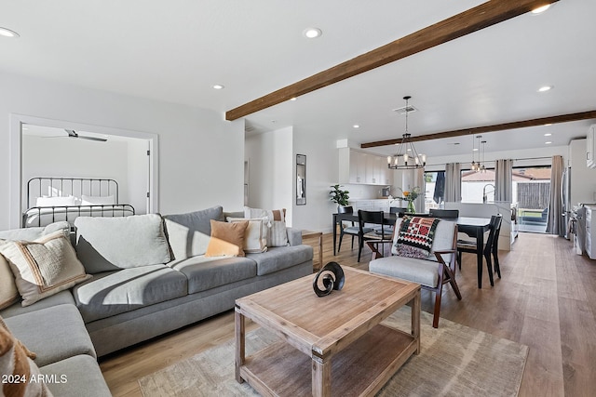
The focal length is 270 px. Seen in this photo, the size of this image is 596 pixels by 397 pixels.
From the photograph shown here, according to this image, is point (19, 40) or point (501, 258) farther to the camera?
point (501, 258)

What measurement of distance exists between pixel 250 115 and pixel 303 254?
295 centimetres

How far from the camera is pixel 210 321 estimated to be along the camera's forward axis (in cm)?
248

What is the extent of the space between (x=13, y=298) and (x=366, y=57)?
334 cm

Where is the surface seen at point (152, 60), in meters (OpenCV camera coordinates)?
(-1.49, -1.41, 2.76)

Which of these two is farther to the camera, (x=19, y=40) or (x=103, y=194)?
(x=103, y=194)

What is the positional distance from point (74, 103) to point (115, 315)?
287cm

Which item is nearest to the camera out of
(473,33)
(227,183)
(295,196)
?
(473,33)

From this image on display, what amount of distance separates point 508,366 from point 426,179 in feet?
29.1

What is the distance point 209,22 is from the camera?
7.06 ft

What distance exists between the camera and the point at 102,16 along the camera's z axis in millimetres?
2055

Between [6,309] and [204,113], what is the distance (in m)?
3.43

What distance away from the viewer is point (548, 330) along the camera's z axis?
2.29 metres

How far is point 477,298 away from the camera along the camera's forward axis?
116 inches

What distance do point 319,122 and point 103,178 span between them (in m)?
5.11

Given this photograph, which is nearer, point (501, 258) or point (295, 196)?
point (501, 258)

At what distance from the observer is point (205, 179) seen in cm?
445

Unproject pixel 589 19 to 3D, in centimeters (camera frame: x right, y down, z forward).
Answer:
(226, -139, 210)

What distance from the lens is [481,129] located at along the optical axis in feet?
18.4

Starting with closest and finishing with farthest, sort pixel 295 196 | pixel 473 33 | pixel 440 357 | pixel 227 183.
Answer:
1. pixel 440 357
2. pixel 473 33
3. pixel 227 183
4. pixel 295 196

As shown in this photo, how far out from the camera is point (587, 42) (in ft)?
7.91

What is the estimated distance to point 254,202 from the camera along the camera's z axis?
6895 mm

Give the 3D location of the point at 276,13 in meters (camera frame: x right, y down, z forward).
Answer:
(-0.17, -1.40, 2.04)
